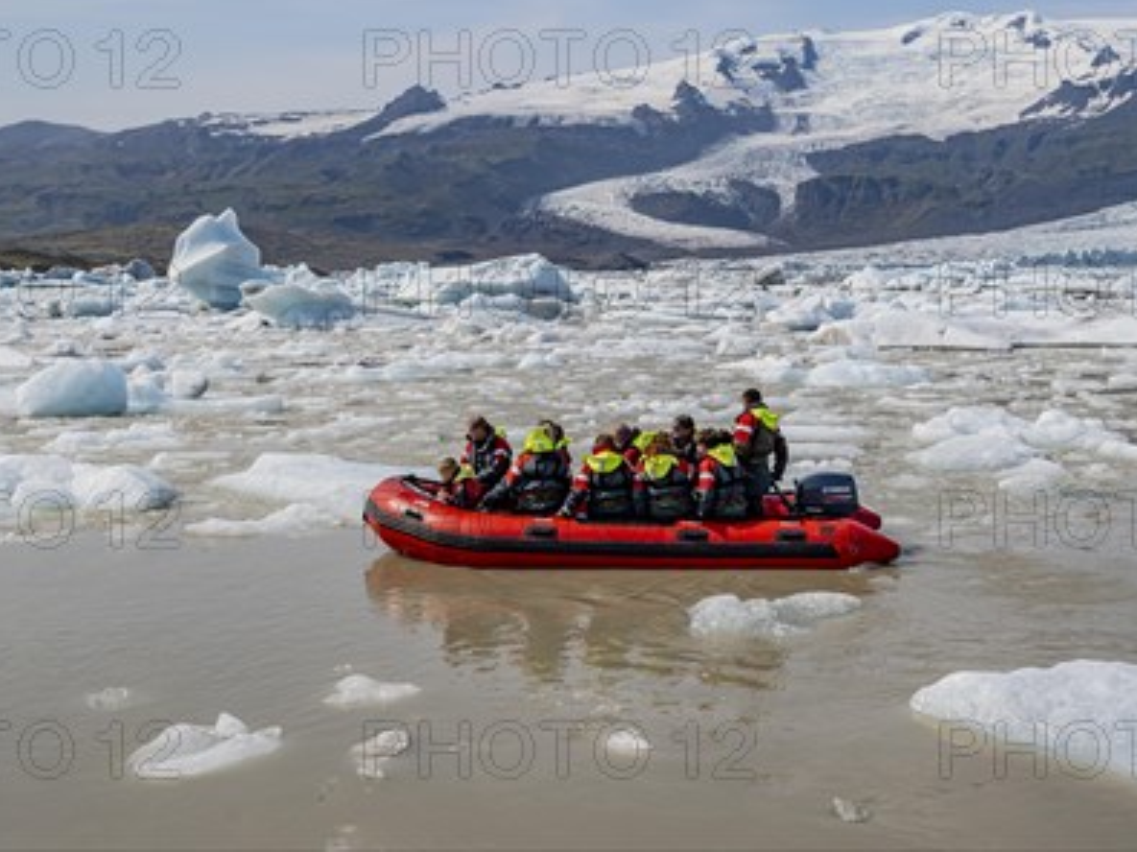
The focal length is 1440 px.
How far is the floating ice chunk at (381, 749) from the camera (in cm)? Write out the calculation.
Edge pixels: (356, 769), (409, 733)
True size ≈ 25.1 cm
Apparent size = √((409 - 356)² + (769 - 733)²) = 64 px
Depth = focal length · true size / apparent size = 1440 · 25.1 / 64 = 564.8 cm
